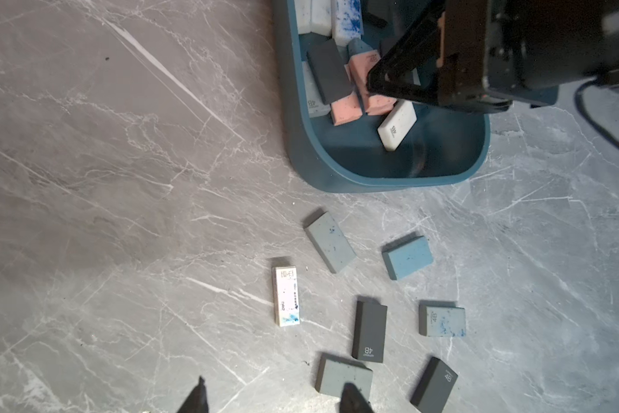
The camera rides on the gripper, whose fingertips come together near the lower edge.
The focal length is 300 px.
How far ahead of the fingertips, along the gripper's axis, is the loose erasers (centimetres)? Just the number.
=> 12.4
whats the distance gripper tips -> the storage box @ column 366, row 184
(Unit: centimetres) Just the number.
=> 14.5
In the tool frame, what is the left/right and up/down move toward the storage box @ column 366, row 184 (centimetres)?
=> right 6.0, up 2.4
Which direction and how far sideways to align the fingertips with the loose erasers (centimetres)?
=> right 7.7
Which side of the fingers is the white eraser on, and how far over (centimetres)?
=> right 0.6
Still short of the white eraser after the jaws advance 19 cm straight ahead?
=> no
